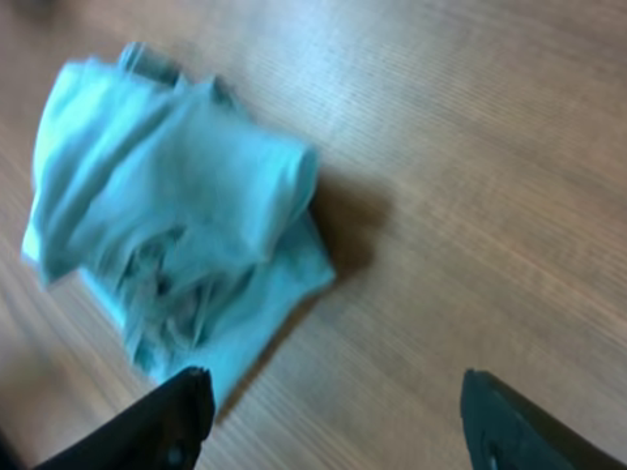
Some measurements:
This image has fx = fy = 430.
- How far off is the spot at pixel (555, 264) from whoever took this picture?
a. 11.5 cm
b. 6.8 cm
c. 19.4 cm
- c. 19.4 cm
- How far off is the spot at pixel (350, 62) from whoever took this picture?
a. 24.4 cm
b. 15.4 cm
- a. 24.4 cm
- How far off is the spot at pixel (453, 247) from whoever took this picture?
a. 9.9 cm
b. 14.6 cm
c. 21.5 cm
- c. 21.5 cm
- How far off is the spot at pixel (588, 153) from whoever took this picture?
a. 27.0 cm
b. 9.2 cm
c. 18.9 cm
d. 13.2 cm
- c. 18.9 cm
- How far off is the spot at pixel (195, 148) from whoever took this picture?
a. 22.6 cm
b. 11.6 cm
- a. 22.6 cm
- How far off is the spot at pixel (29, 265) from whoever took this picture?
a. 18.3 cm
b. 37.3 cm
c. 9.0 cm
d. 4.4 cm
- b. 37.3 cm
